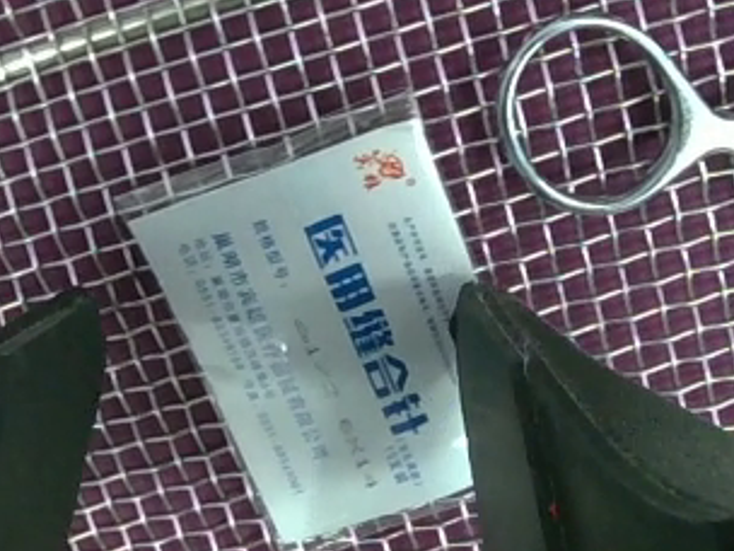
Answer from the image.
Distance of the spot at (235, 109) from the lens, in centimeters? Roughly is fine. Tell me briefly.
The distance between the lens and the spot at (235, 109) is 14 cm.
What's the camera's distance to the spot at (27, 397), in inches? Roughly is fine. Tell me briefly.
Along the camera's viewing axis, the spot at (27, 397) is 4 in out.
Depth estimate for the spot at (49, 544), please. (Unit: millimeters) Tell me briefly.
From where the picture was taken, the spot at (49, 544) is about 120 mm away.
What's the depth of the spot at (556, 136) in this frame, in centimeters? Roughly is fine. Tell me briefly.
The range from the camera to the spot at (556, 136) is 15 cm.
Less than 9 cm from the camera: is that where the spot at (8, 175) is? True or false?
false
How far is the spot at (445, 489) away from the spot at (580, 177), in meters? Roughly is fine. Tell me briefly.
Taking depth into account, the spot at (445, 489) and the spot at (580, 177) are 0.06 m apart.
